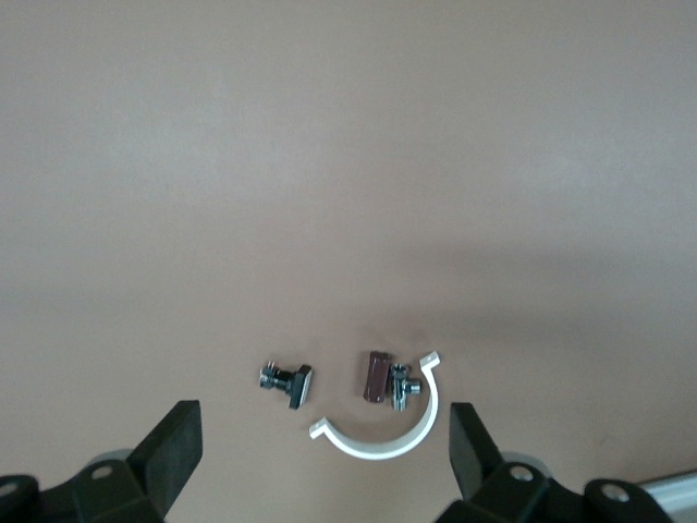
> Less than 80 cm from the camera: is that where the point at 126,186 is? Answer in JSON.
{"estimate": true}
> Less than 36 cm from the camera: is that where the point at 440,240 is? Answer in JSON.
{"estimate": false}
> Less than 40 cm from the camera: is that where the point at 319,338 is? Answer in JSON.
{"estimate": false}
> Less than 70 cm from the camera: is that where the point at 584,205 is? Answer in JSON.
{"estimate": true}
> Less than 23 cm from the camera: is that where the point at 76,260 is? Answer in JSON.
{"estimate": false}
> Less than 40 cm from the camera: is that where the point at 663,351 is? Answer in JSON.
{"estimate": false}
